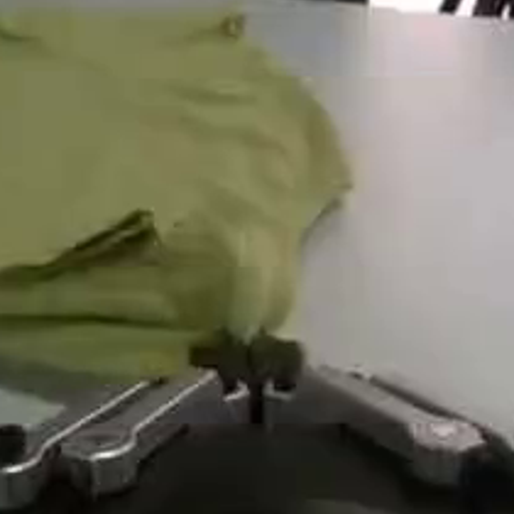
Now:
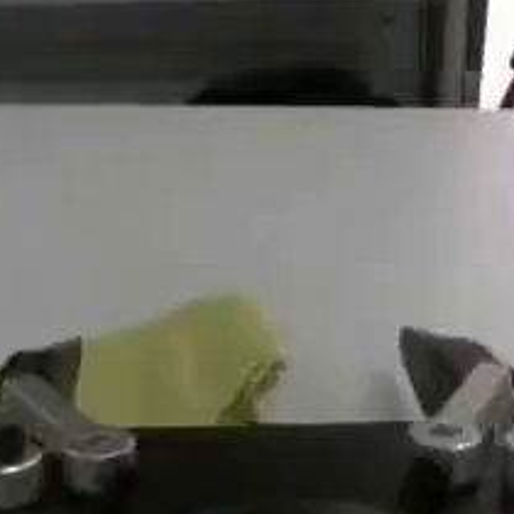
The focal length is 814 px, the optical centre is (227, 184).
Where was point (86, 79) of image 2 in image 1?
hidden
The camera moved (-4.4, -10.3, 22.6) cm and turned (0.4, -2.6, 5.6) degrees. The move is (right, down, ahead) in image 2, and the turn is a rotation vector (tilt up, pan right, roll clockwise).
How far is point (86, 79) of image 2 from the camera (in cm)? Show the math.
In image 1: hidden, so can't triangulate
Estimated depth ≈ 127.4 cm
